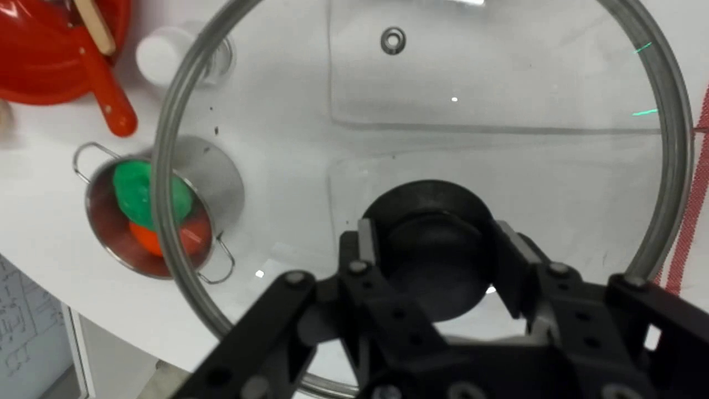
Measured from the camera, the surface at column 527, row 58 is 27.4 cm away.
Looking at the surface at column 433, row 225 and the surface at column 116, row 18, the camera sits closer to the surface at column 433, row 225.
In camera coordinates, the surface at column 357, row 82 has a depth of 29.5 cm.
